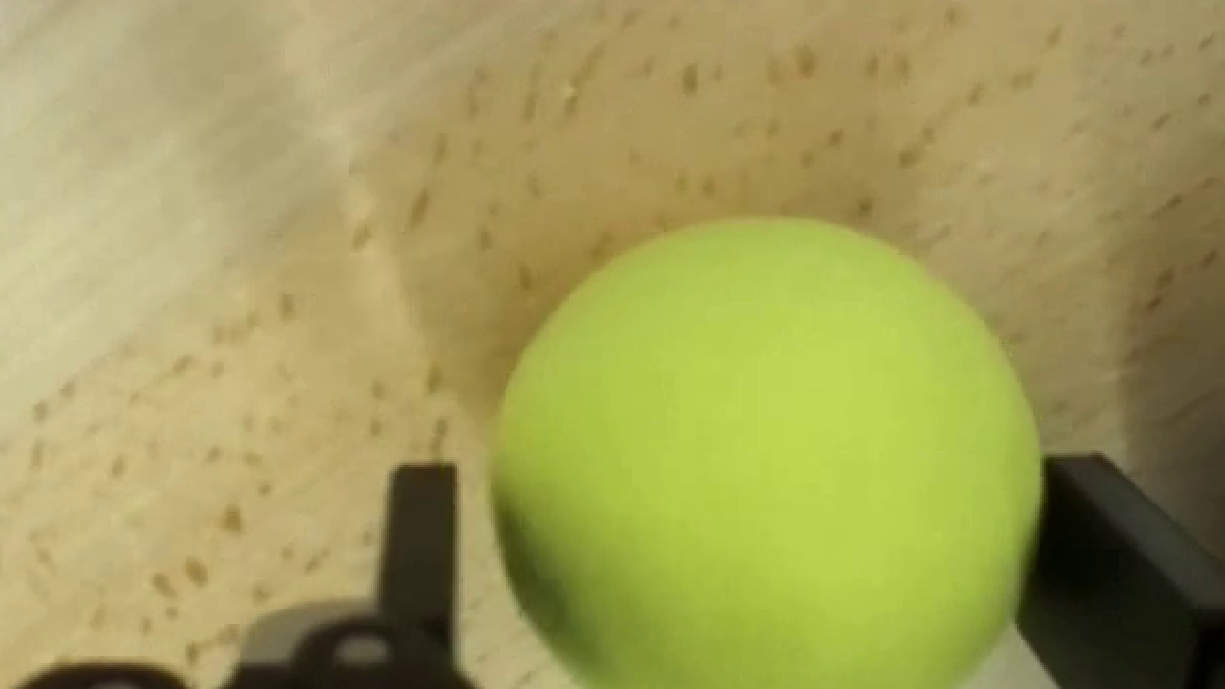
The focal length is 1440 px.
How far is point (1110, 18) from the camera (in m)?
0.17
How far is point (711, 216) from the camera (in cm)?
17.6
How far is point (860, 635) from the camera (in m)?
0.14
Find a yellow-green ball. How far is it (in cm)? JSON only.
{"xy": [768, 487], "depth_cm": 13.5}
